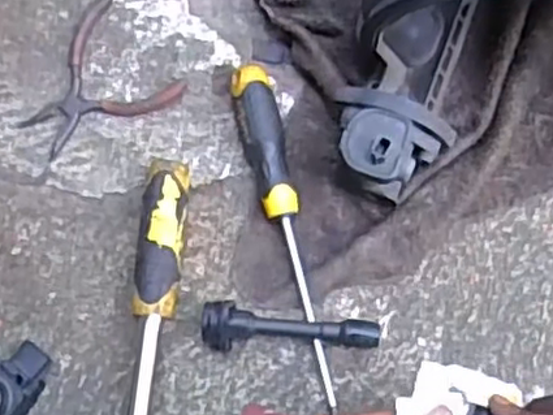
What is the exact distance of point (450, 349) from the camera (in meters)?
0.57

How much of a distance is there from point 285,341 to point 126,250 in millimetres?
135

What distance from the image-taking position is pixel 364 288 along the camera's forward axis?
0.58 m

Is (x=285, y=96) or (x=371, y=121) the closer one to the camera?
(x=371, y=121)

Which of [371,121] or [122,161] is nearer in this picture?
[371,121]

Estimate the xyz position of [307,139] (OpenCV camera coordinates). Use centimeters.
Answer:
(2.3, -5.0, 60.9)

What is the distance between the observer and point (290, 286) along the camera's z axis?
0.58 metres

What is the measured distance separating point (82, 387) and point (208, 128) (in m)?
0.21

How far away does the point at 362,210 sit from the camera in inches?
23.30

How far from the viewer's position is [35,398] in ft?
1.89

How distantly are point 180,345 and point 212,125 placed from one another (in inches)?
6.49

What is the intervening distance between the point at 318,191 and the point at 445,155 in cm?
9.5

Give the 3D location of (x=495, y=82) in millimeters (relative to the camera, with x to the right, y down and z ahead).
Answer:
(156, -89, 592)

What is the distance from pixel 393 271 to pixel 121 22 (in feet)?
0.92

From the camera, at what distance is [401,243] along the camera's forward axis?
57.3 cm

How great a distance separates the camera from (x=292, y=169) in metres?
0.61

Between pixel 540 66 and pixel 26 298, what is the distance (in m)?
0.41

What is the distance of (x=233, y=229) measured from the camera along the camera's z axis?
0.60m

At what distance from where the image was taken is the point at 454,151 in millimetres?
589

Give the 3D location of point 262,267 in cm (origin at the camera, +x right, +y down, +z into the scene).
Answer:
(-1.0, 4.3, 58.9)
